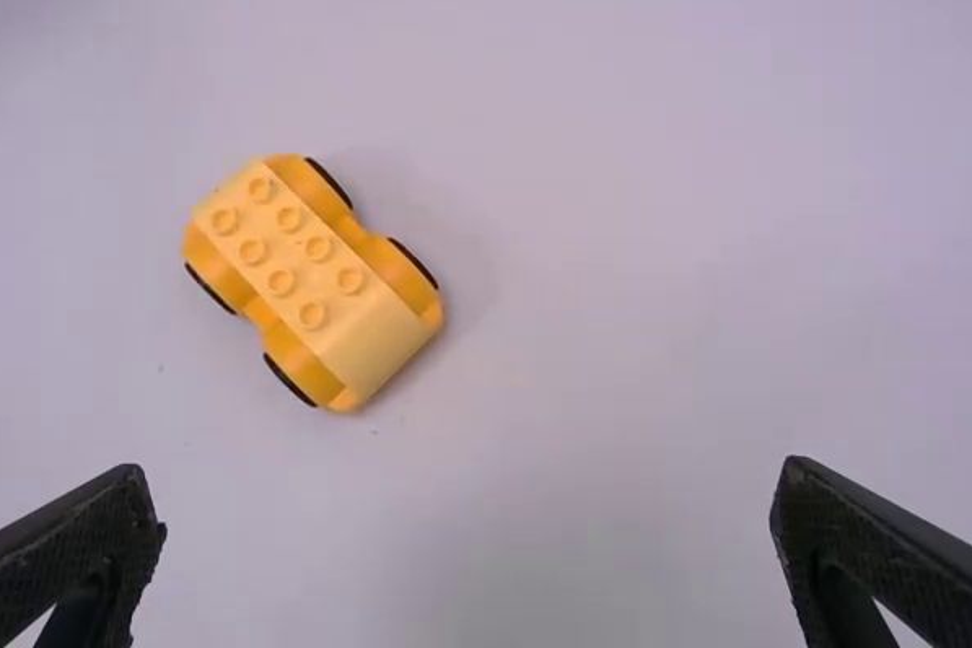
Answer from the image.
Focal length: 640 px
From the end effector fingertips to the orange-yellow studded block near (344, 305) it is 12 cm.
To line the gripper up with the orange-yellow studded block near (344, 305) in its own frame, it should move 4 cm left and 3 cm down.
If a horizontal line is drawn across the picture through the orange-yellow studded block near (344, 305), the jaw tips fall below it.
